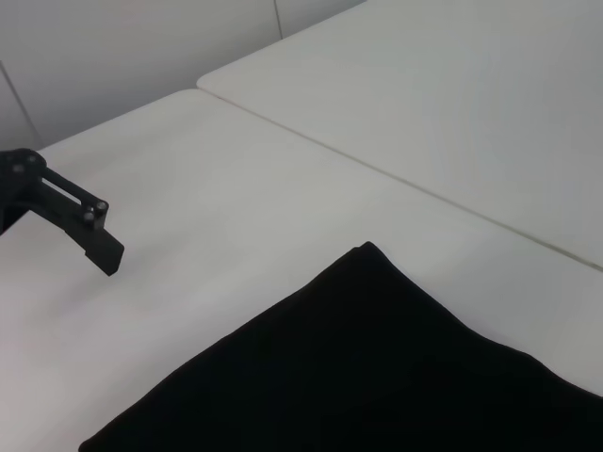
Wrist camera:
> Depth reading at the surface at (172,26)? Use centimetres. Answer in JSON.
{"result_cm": 80.6}
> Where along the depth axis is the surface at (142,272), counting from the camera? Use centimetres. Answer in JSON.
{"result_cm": 47.4}
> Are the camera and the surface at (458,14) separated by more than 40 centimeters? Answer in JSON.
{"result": true}
